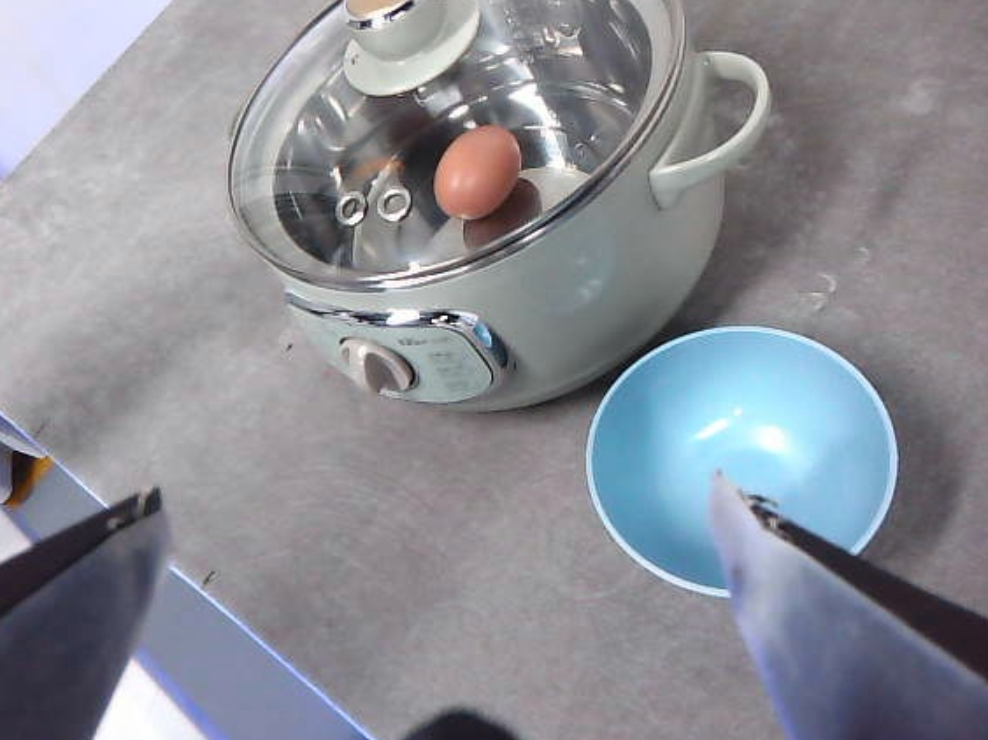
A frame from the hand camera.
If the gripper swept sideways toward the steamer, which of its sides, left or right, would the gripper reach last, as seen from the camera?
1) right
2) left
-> 1
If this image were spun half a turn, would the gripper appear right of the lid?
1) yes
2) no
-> 1
